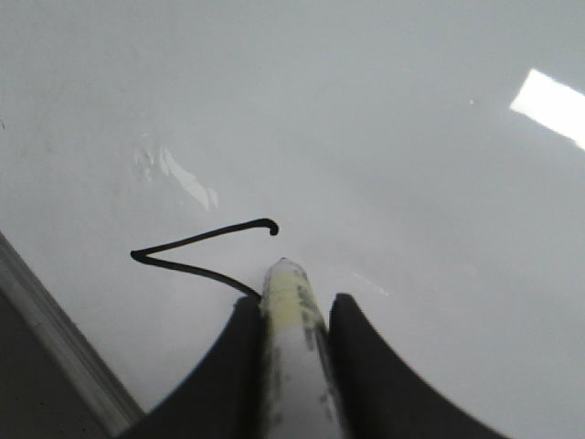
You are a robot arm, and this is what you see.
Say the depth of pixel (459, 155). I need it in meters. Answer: Approximately 0.19 m.
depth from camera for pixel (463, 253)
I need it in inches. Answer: About 7 in from the camera.
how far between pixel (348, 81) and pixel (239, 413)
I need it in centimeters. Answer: Straight line: 17 cm.
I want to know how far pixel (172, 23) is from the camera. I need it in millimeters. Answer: About 243 mm.
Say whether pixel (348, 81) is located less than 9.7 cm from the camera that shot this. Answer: Nope
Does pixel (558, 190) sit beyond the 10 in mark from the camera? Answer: Nope
